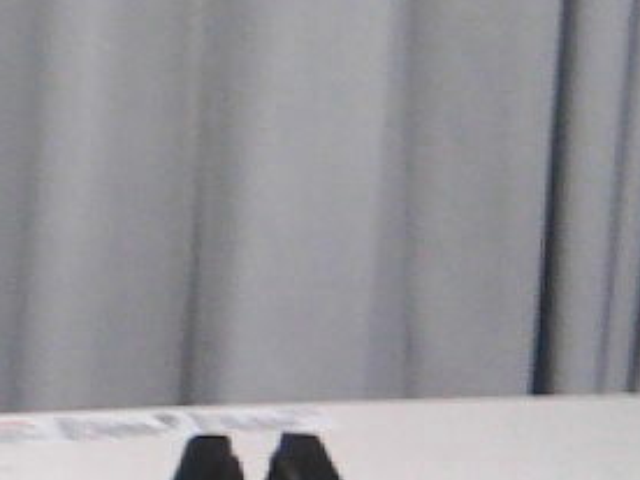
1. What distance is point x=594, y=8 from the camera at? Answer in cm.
68.5 cm
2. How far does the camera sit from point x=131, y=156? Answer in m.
0.601 m
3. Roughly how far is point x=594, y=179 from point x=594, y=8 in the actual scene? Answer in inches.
4.1 in
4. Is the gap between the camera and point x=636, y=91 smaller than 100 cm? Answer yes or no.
Yes
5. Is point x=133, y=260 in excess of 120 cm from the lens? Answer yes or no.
No
